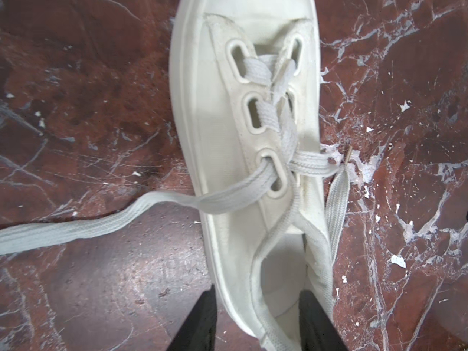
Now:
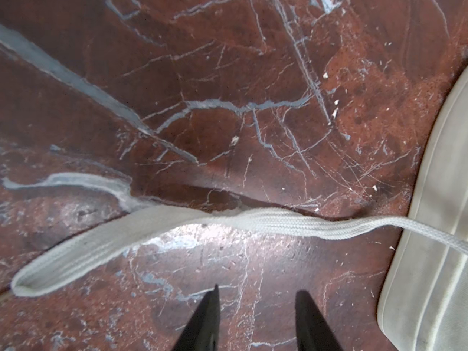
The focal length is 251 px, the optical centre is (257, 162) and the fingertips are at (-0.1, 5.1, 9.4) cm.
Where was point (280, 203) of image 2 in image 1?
[25, 220]
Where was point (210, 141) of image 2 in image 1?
out of view
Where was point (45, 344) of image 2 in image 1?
out of view
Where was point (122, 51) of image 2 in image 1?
out of view
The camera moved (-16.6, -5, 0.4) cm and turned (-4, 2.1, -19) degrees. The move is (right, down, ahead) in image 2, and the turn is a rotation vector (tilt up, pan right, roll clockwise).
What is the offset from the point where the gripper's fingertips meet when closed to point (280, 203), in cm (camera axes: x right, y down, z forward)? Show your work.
Same point in image 1: (25, 220)
Lens distortion: small
With the camera's turn undone = (25, 220) rotated by (4, -2.1, 19) degrees = (5, 122)
Parallax in x = 5 - 280 = -275 px
Pixels from centre = 5 - 257 = -252 px
Depth = (focal length * move right - pixels from centre * move ahead) / parallax = (251 * (-16.6) - (-252) * 0.4) / (-275) = (-4166.6 - (-100.8)) / (-275) = -4065.8 / (-275) = 14.8 cm
Right of the camera = (x - centre x) * depth / focal length = (280 - 257) * 14.8 / 251 = 1.4 cm
Down from the camera = (y - centre y) * depth / focal length = (203 - 162) * 14.8 / 251 = 2.4 cm
From the fingertips = (right, down, depth) - fingertips = (1.4, 2.4, 14.8) - (-0.1, 5.1, 9.4) = (1.5, -2.7, 5.4) cm
Between the fingers? no
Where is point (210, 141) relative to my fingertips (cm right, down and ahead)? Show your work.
Same point in image 1: out of view, so can't triangulate
Depth by eye: about 12.4 cm
Right of the camera = (x - centre x) * depth / focal length = (210 - 257) * 12.4 / 251 = -2.3 cm
Down from the camera = (y - centre y) * depth / focal length = (141 - 162) * 12.4 / 251 = -1.0 cm
From the fingertips = (right, down, depth) - fingertips = (-2.3, -1.0, 12.4) - (-0.1, 5.1, 9.4) = (-2.2, -6.1, 3.0) cm
Between the fingers? no
